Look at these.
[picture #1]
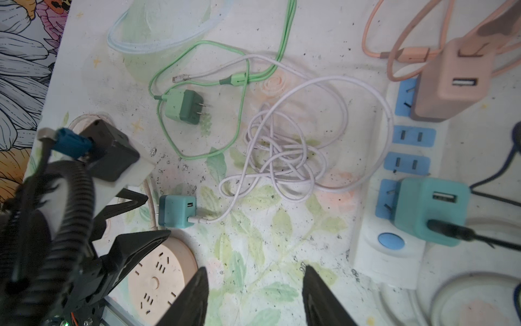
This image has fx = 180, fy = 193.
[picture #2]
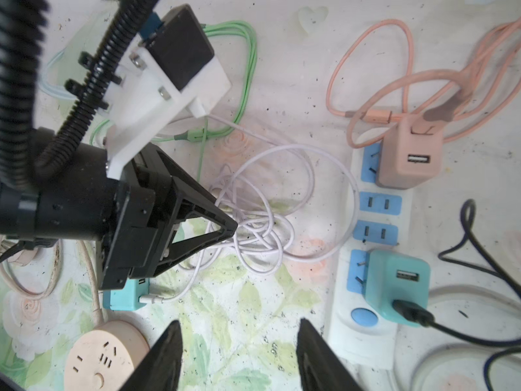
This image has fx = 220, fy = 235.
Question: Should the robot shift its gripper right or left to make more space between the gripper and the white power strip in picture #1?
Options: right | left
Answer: left

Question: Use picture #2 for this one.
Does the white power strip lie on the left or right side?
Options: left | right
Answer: right

